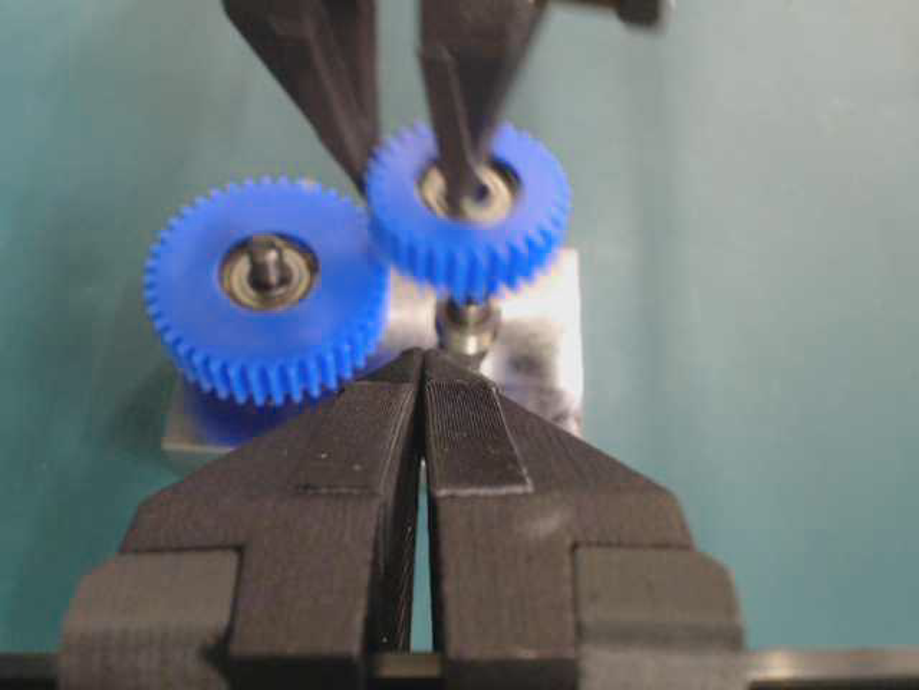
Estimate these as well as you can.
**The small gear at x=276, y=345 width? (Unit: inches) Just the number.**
3

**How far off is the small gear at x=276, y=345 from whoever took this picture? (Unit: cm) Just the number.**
27

